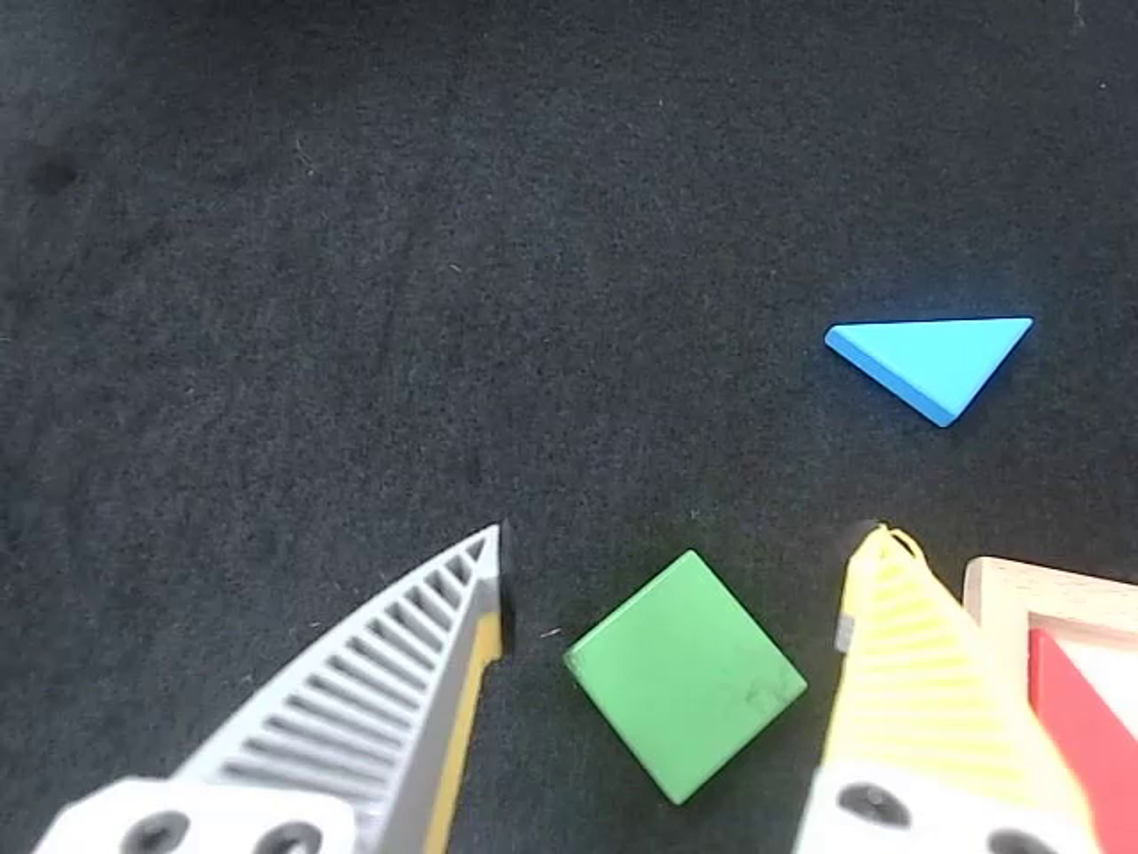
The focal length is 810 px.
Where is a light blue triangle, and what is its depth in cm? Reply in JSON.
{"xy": [934, 356], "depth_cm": 18.7}
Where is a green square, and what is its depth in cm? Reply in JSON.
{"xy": [685, 673], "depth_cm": 16.1}
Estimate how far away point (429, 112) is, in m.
0.225
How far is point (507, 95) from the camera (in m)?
0.227
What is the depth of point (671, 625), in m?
0.164
